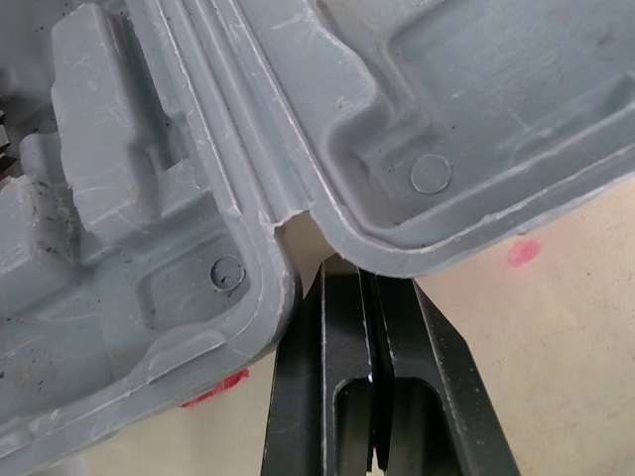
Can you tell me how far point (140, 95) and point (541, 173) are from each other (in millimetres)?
94

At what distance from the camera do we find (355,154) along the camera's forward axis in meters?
0.081

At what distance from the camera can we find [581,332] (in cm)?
9.6

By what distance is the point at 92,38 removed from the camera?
0.105m

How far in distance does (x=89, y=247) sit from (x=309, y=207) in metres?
0.060

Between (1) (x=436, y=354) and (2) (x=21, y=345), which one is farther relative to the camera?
(2) (x=21, y=345)

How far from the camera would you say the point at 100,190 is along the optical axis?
8.9 cm

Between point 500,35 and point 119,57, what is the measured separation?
0.309ft

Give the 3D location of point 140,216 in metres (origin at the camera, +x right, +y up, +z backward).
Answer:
(-0.040, 0.005, -0.087)

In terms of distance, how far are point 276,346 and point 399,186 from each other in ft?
0.129

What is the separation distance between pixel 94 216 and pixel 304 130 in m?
0.052

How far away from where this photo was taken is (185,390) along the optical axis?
0.228 feet

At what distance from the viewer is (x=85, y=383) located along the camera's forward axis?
0.090 metres

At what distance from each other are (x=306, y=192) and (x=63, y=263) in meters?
0.064

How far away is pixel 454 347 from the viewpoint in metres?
0.064

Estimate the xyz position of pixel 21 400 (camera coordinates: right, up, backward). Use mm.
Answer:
(-69, -38, -90)

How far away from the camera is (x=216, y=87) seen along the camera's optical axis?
8.5 cm

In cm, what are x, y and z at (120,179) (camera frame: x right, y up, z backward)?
(-4.5, 1.3, -8.9)

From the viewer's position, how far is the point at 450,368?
0.198ft

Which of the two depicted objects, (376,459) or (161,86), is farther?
(161,86)

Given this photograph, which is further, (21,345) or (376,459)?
(21,345)
